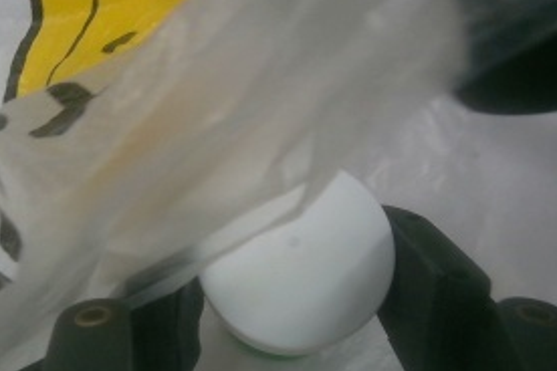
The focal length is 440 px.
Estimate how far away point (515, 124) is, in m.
0.188
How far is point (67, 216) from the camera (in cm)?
12.2
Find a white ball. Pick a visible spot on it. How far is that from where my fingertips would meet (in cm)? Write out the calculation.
Where the fingertips would meet: at (284, 243), depth ≈ 11.4 cm
White ball: at (301, 279), depth ≈ 7.0 cm
Ahead = object depth - fingertip depth = 7.0 - 11.4 = -4.4 cm
Right of the fingertips ≈ -0.1 cm
Down from the fingertips ≈ 0.3 cm
Distance = √(ahead² + right² + down²) = √((-4.4)² + (-0.1)² + 0.3²) = 4.4 cm
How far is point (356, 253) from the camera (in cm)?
7.2
